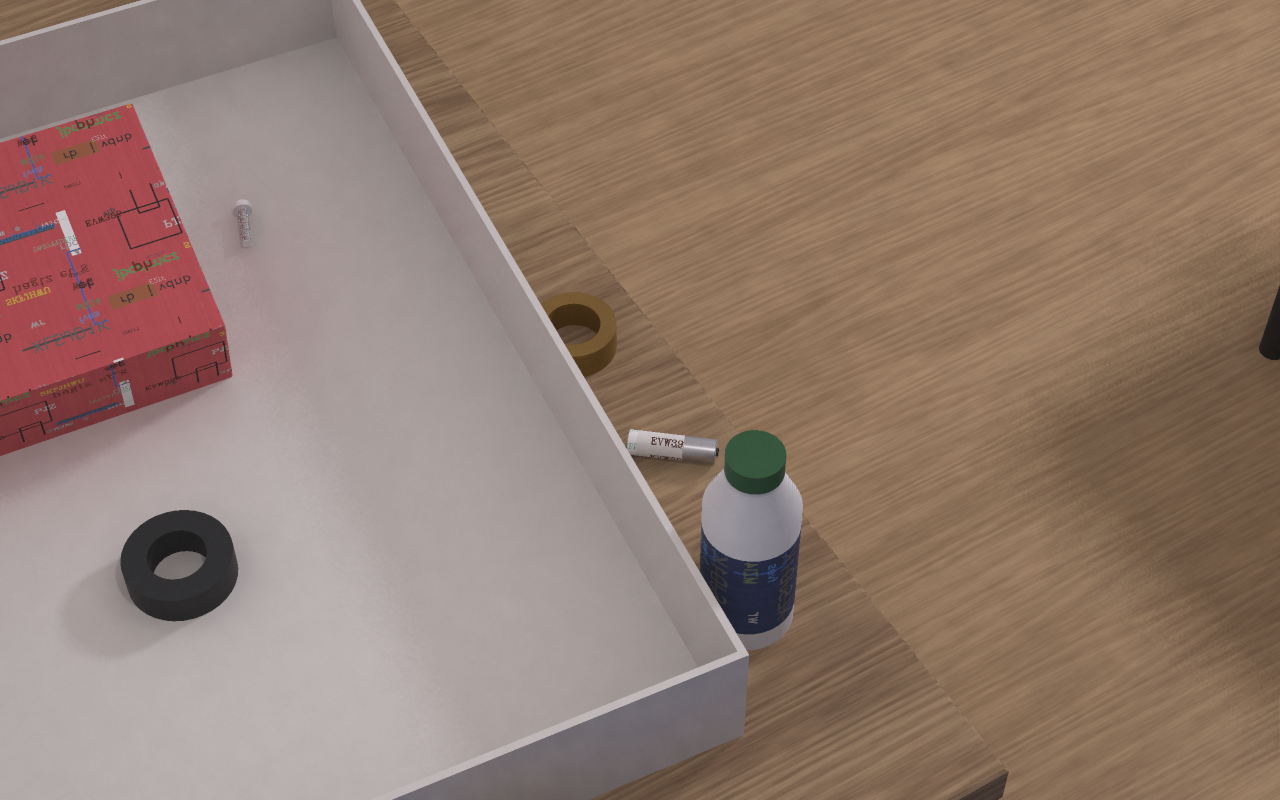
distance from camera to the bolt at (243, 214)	4.3 feet
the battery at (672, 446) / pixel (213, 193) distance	1.2 feet
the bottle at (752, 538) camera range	3.5 feet
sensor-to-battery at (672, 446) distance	3.9 feet
